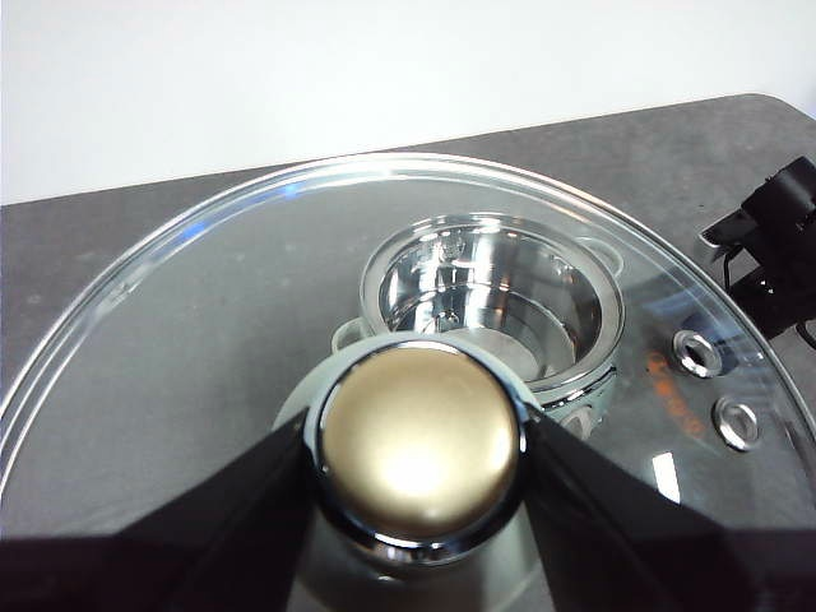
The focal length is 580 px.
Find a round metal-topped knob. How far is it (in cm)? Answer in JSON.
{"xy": [417, 423], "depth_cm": 10.3}
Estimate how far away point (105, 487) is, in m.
0.515
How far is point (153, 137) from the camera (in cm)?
80.8
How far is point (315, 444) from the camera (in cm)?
10.8
